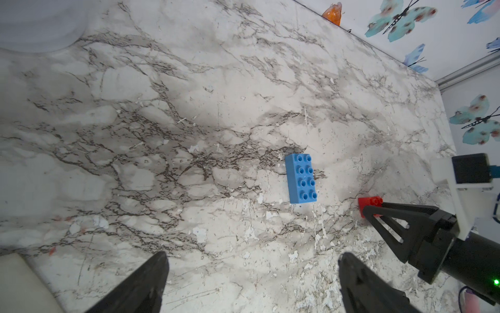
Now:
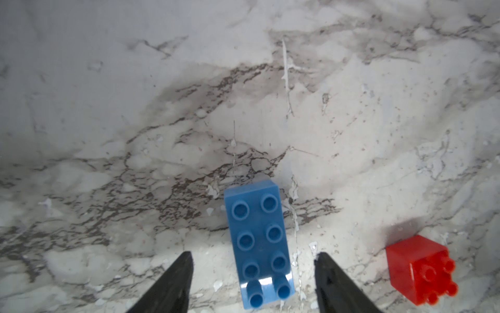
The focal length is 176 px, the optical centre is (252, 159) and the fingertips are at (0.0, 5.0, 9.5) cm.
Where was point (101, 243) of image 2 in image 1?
[236, 169]
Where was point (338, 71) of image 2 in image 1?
[323, 122]
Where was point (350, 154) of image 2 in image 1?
[329, 154]
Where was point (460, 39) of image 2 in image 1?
[360, 121]
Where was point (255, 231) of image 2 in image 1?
[304, 167]
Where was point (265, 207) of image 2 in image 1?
[307, 159]
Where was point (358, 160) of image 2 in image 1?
[332, 157]
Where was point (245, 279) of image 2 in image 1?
[301, 187]
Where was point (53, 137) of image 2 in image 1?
[224, 119]
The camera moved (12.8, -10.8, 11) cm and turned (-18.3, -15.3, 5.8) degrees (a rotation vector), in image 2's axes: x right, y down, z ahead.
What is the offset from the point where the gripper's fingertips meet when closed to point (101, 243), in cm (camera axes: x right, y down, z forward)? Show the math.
In image 1: (236, 169)
Lens distortion: small
Without the rotation = (236, 169) rotated by (18.3, 15.3, -5.8) degrees = (282, 110)
Shift in x = 282 − 101 = 181 px
Pixels from centre = 282 − 252 = 30 px
Depth = (focal length × move right − pixels from centre × move ahead) / shift = (176 × 12.8 − 30 × 11) / 181 = (2252.8 − 330) / 181 = 1922.8 / 181 = 10.6 cm
Right of the camera ≈ -9.1 cm
Down from the camera ≈ 4.8 cm
From the fingertips = (right, down, depth) − fingertips = (-9.1, 4.8, 10.6) − (0.0, 5.0, 9.5) = (-9.1, -0.2, 1.1) cm
If I closed now, would that point be between the fingertips? no
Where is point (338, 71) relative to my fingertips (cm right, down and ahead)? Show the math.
In image 1: (323, 122)
Lens distortion: small
Without the rotation = (323, 122) rotated by (18.3, 15.3, -5.8) degrees = (395, 30)
Shift in x = 395 − 338 = 57 px
Pixels from centre = 395 − 252 = 143 px
Depth = (focal length × move right − pixels from centre × move ahead) / shift = (176 × 12.8 − 143 × 11) / 57 = (2252.8 − 1573) / 57 = 679.8 / 57 = 11.9 cm
Right of the camera ≈ 5.9 cm
Down from the camera ≈ -5.6 cm
From the fingertips = (right, down, depth) − fingertips = (5.9, -5.6, 11.9) − (0.0, 5.0, 9.5) = (5.9, -10.6, 2.4) cm
If I closed now, would that point be between the fingertips? no
